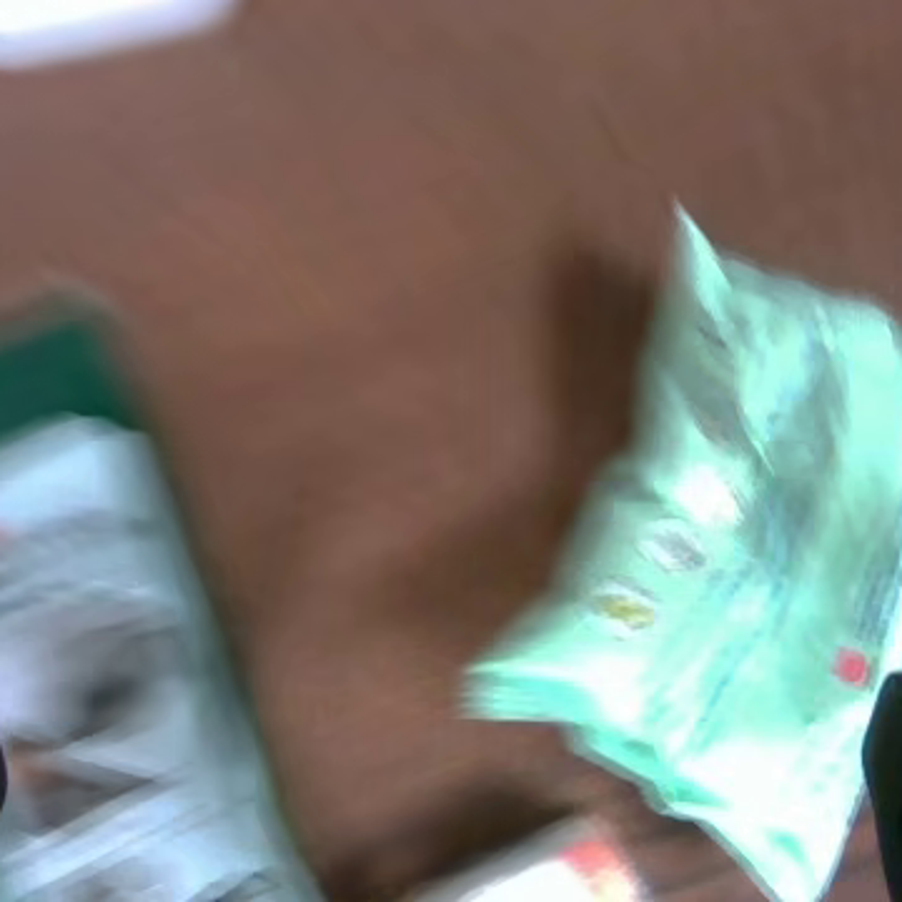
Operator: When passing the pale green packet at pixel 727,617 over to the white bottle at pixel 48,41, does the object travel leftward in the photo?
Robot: yes
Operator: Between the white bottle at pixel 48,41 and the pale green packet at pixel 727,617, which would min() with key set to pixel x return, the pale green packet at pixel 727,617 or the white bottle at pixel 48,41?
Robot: the white bottle
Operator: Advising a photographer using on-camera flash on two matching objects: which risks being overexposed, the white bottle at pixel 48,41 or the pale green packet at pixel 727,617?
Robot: the pale green packet
